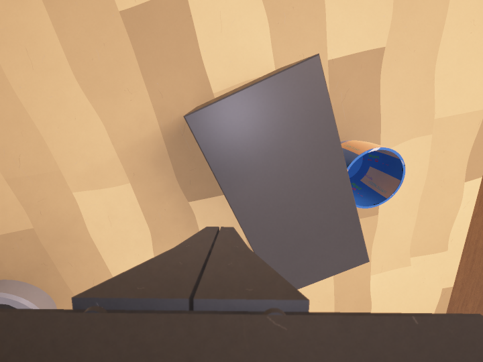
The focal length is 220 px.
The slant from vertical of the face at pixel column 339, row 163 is 90°.
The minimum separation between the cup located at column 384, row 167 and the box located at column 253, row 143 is 0.2 inches.
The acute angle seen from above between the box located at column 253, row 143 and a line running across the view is 67°.
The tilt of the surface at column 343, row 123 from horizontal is 0°.
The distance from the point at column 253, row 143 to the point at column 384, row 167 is 5.9 inches.
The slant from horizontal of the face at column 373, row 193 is 88°.
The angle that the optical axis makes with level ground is 67°.
